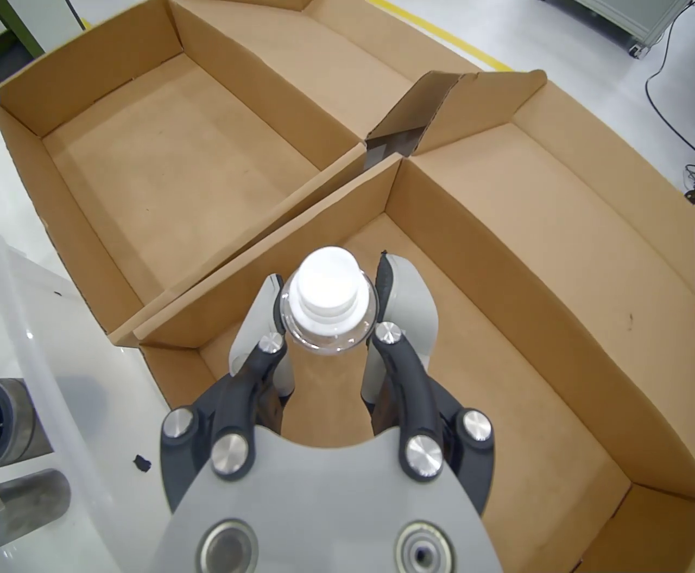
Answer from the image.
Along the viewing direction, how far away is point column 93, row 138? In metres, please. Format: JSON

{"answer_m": 0.274}

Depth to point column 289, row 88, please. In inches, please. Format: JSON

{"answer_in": 8.4}

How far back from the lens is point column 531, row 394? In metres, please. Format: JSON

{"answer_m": 0.196}

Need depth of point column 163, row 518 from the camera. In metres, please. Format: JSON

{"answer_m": 0.171}

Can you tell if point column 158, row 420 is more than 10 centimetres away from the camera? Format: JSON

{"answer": true}

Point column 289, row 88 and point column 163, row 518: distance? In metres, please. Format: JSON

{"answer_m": 0.342}

